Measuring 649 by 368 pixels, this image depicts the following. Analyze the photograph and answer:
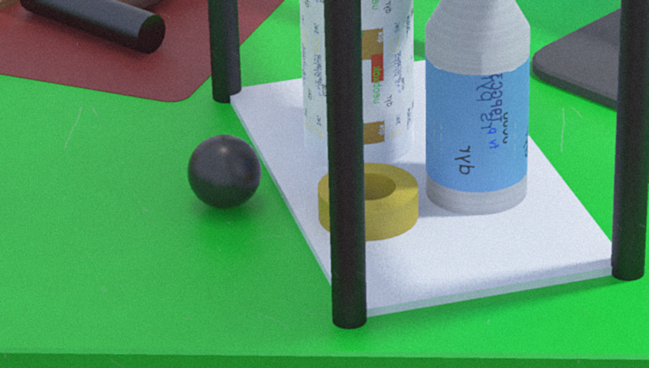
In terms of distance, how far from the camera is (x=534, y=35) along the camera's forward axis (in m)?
1.59

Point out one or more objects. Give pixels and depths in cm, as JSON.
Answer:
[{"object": "ball", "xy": [223, 172], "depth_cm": 136.9}]

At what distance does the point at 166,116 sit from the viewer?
150.0cm

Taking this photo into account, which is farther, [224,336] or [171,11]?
[171,11]

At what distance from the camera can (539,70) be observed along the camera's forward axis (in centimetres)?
152.6

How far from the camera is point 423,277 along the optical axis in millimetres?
1314

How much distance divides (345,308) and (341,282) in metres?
0.02

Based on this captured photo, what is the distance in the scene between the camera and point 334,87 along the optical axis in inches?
47.71

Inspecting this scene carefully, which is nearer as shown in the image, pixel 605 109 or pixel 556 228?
pixel 556 228

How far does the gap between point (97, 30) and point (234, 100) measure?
132 mm

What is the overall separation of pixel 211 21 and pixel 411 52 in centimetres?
14.3

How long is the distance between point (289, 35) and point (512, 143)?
28.2cm

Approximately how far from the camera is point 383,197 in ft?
4.54

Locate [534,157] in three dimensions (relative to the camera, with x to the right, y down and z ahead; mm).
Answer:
(124, -16, 1430)

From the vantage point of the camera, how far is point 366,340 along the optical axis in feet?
4.17

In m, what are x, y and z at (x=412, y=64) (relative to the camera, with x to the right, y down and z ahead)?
(0.051, -0.070, 1.420)

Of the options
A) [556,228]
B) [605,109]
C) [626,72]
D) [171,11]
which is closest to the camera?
[626,72]

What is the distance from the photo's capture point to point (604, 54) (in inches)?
60.56
